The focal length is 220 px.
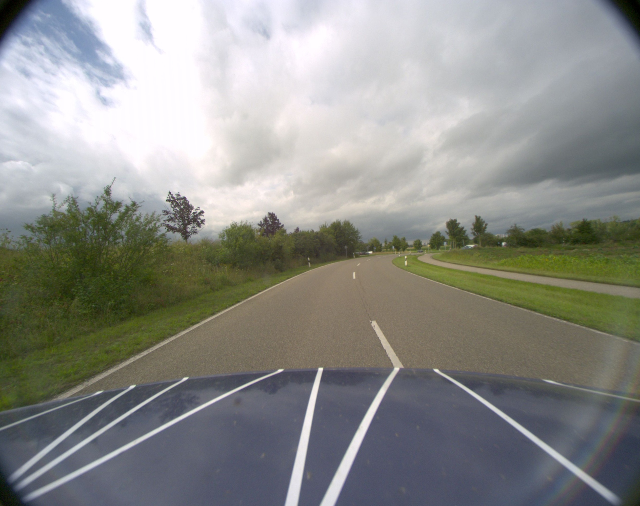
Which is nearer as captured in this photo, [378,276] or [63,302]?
[63,302]

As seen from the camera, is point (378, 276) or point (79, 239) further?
point (378, 276)

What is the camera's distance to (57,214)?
6.17 meters

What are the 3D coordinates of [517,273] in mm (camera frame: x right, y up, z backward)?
(12480, -1121, -14292)

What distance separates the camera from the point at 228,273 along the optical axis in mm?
12762

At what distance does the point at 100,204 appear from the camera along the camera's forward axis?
6.07 m

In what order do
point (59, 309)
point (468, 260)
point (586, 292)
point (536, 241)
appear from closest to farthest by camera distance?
point (59, 309) < point (586, 292) < point (468, 260) < point (536, 241)

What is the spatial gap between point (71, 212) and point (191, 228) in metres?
14.6

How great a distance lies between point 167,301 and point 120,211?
3046mm

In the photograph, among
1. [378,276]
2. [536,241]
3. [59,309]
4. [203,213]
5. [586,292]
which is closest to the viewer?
[59,309]

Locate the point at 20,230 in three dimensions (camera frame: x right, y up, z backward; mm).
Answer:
(-6743, 555, -5040)

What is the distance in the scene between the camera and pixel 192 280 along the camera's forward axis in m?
10.4

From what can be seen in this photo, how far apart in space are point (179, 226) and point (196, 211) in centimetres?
193

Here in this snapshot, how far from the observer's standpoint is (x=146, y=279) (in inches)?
314

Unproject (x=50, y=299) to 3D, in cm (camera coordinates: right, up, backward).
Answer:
(-673, -109, -559)

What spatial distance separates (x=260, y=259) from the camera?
18.6m

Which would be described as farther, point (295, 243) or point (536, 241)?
point (536, 241)

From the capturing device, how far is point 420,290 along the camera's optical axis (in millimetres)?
9475

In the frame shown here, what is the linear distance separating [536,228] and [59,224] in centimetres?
8878

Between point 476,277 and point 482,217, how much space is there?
150ft

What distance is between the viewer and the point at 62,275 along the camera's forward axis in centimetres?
566

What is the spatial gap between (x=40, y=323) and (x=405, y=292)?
1026cm

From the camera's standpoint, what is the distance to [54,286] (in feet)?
18.8
